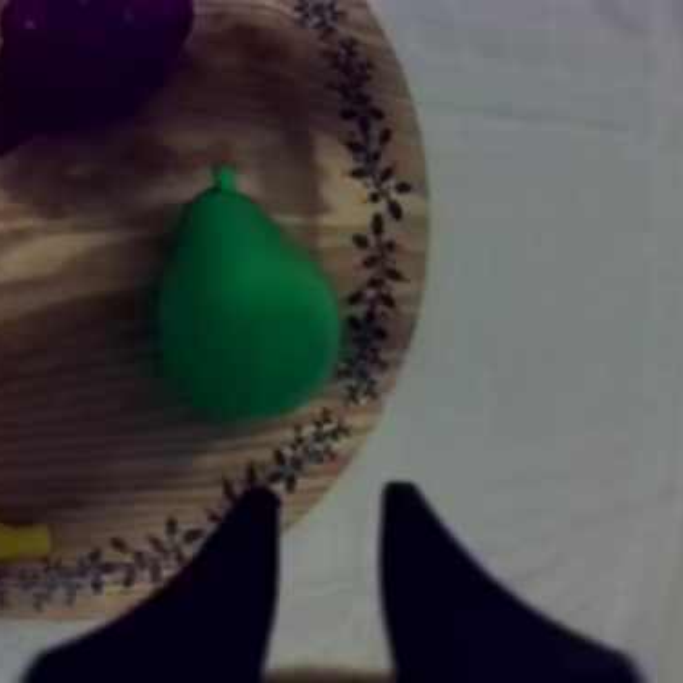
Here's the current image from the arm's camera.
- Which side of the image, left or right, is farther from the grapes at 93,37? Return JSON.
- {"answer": "right"}
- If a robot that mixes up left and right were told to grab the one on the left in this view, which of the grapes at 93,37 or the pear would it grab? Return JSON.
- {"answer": "the pear"}
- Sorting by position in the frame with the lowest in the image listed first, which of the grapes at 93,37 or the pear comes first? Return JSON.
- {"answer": "the pear"}
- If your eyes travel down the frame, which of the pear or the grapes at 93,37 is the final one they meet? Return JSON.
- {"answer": "the pear"}
